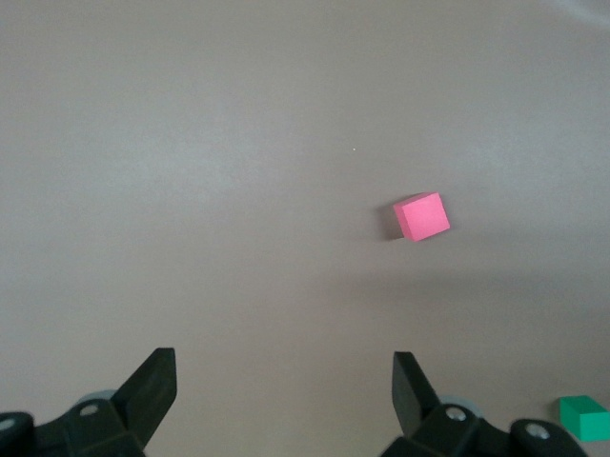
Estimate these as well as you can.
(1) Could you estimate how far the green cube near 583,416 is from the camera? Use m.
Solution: 0.609
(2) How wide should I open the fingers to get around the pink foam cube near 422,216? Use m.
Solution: 0.070
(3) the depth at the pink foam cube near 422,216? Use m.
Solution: 0.567
